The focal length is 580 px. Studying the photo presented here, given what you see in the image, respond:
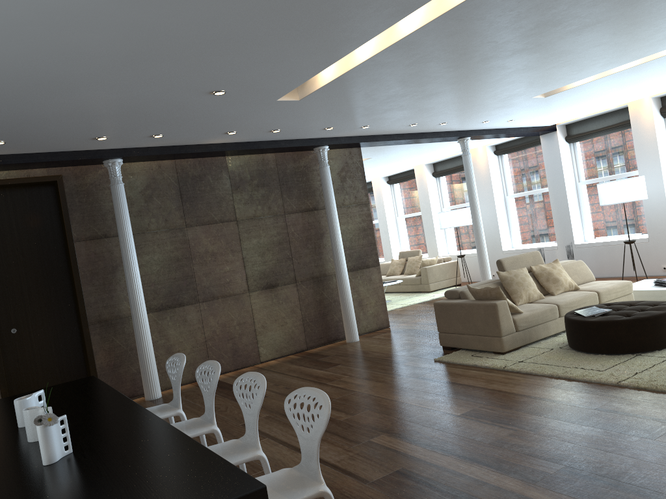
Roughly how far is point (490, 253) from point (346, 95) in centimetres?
793

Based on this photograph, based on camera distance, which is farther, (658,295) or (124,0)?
(658,295)

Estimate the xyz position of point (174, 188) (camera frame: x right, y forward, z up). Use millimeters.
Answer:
(-2061, 7505, 800)

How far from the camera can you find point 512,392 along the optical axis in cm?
492

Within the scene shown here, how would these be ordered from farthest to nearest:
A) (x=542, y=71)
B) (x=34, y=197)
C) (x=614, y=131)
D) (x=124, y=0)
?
(x=614, y=131), (x=34, y=197), (x=542, y=71), (x=124, y=0)

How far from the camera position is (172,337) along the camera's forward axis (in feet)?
24.1

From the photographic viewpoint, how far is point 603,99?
899 cm

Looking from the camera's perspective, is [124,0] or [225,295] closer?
[124,0]

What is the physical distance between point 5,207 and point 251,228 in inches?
118

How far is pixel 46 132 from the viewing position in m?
5.53

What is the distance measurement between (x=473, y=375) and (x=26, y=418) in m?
3.97

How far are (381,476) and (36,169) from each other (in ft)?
17.5

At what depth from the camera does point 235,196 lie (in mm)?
7947

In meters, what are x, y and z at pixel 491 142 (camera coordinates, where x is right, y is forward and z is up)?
(3.33, 12.14, 2.25)

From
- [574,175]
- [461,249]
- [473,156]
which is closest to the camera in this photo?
[574,175]

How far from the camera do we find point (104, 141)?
20.6 ft

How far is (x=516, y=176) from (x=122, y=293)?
879cm

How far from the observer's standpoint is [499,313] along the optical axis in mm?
6164

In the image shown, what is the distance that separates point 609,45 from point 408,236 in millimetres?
10217

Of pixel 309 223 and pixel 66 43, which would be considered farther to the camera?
pixel 309 223

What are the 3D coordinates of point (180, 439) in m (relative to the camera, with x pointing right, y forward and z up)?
(-0.72, 2.72, -0.90)

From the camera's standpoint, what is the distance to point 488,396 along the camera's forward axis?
4.92m

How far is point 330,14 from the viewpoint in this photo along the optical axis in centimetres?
377
